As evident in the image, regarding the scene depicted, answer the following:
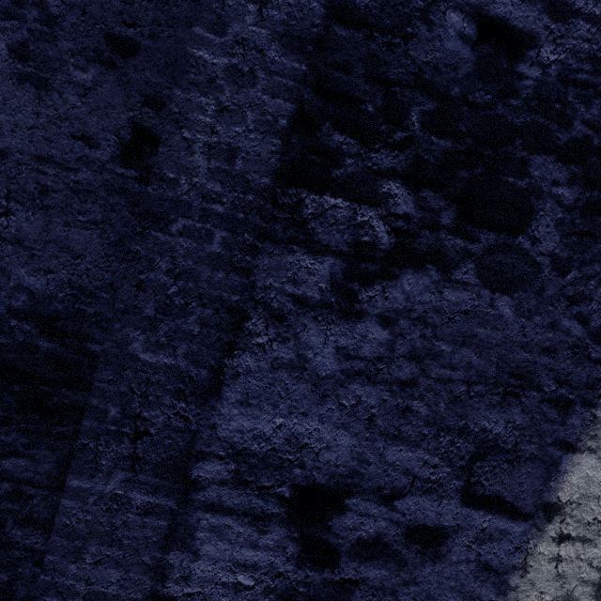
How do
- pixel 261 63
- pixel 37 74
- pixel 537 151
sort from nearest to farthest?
1. pixel 261 63
2. pixel 537 151
3. pixel 37 74

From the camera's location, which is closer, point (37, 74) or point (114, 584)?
point (114, 584)

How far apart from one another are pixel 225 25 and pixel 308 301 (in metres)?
1.07

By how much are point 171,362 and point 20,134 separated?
1752 millimetres

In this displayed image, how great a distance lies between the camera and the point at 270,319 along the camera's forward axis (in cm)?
116

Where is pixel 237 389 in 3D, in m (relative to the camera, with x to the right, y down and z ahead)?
(-0.25, 0.34, 1.16)

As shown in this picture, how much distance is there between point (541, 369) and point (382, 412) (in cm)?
68

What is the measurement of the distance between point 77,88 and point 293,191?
5.33ft

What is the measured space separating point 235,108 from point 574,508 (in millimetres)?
2122

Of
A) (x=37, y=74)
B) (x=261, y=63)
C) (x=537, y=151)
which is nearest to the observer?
(x=261, y=63)

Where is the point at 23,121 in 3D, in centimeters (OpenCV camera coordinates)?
(-160, -103, 174)

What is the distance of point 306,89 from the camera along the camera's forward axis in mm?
1142

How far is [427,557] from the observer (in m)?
1.23

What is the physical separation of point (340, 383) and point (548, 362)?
867 millimetres

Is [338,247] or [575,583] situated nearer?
[338,247]

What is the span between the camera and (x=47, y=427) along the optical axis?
1.87 m

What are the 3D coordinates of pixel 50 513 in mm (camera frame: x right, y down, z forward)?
(-1585, 1347, 1903)

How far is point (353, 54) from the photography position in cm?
115

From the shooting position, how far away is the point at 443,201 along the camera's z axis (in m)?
1.19

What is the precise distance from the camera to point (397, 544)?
1221 millimetres

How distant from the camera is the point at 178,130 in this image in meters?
1.12

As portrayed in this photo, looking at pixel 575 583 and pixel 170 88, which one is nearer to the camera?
pixel 575 583

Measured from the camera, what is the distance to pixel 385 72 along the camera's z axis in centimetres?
116
